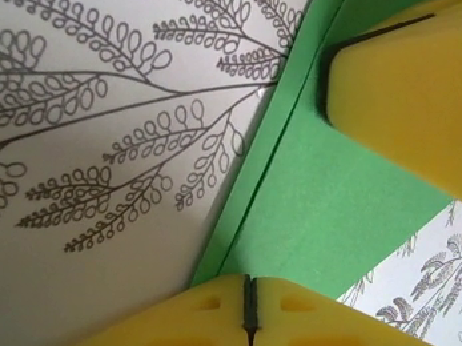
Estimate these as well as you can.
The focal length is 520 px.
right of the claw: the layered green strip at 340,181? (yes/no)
yes
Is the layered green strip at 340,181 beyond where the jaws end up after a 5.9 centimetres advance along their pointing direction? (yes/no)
no
